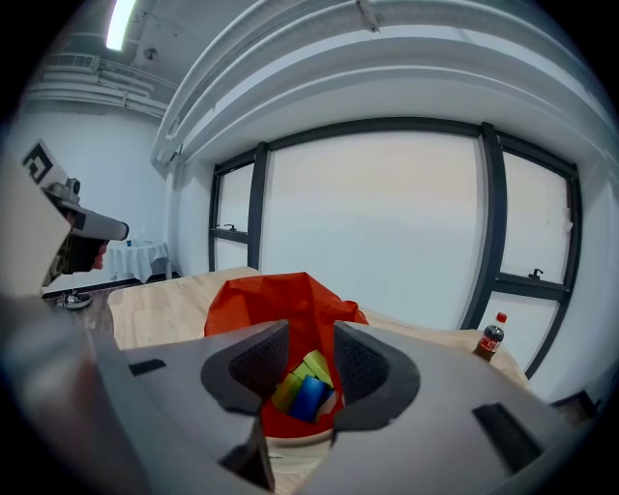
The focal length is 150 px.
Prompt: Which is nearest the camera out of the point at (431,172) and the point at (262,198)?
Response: point at (431,172)

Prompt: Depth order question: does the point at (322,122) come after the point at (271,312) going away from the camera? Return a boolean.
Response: True

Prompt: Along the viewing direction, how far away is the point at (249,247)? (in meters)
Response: 1.29

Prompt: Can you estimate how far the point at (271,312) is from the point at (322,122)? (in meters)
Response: 1.16

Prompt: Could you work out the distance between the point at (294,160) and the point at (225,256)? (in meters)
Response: 1.32

